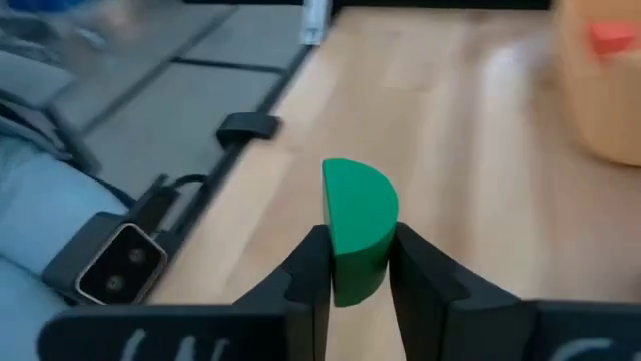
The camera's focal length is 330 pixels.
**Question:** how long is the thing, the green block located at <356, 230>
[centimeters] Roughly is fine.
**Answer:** 4 centimeters

